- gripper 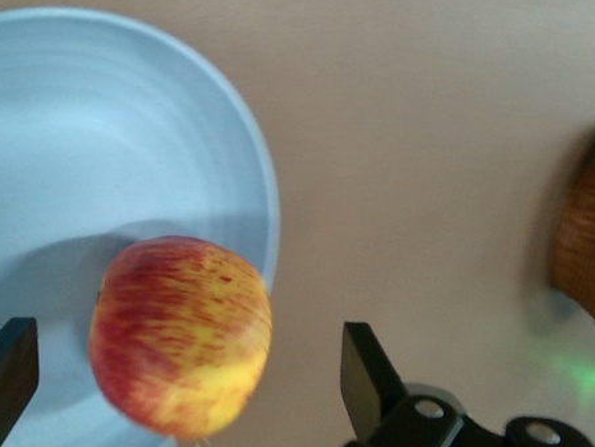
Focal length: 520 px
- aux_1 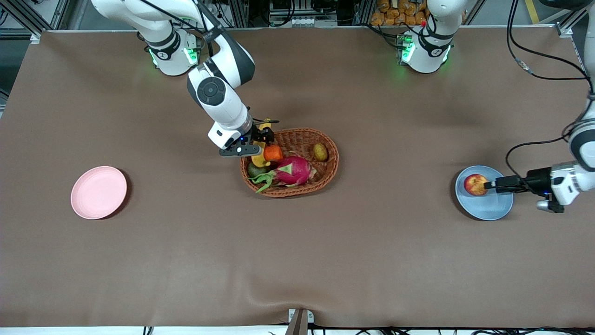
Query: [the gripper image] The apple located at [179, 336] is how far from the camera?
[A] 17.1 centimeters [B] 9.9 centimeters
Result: [A] 17.1 centimeters
